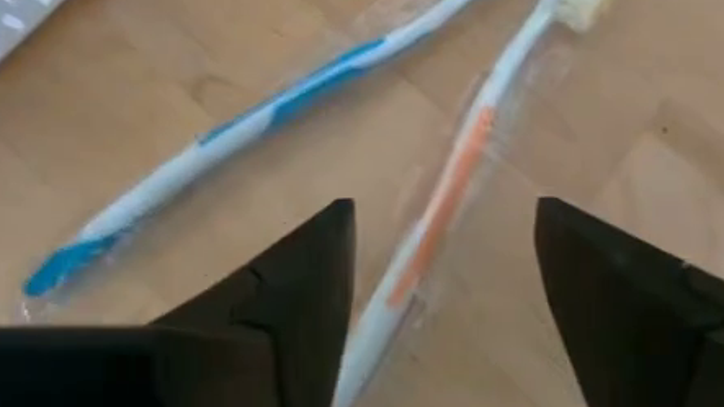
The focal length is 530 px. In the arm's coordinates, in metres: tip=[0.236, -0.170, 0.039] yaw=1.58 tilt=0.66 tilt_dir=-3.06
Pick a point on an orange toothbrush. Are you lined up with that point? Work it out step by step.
Orange toothbrush: pixel (481, 143)
Spot straight below the gripper: (439, 236)
Offset right in the picture ~ 0.013 m
Offset up in the picture ~ 0.027 m
Picture right, in the arm's axes = (cos(yaw), sin(yaw)) = (cos(1.58), sin(1.58)) = (-0.009, 1.000)
Picture up, in the arm's axes = (-sin(yaw), cos(yaw)) = (-1.000, -0.009)
Move = offset right * picture right + offset up * picture up = 0.013 * (-0.009, 1.000) + 0.027 * (-1.000, -0.009) = (-0.027, 0.013) m
Target = tip + move = (0.236, -0.170) + (-0.027, 0.013) = (0.209, -0.157) m
Length of the move = sqrt((-0.027)**2 + 0.013**2) = 0.030 m
Lined up (within 0.02 m)? 0.030 >= 0.02, so no
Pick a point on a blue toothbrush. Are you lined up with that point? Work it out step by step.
Blue toothbrush: pixel (294, 102)
Spot straight below the gripper: (439, 236)
Offset right in the picture ~ -0.042 m
Offset up in the picture ~ 0.039 m
Picture right, in the arm's axes = (cos(yaw), sin(yaw)) = (cos(1.58), sin(1.58)) = (-0.009, 1.000)
Picture up, in the arm's axes = (-sin(yaw), cos(yaw)) = (-1.000, -0.009)
Move = offset right * picture right + offset up * picture up = -0.042 * (-0.009, 1.000) + 0.039 * (-1.000, -0.009) = (-0.039, -0.042) m
Target = tip + move = (0.236, -0.170) + (-0.039, -0.042) = (0.197, -0.212) m
Length of the move = sqrt((-0.039)**2 + (-0.042)**2) = 0.057 m
Lined up (within 0.02 m)? 0.057 >= 0.02, so no
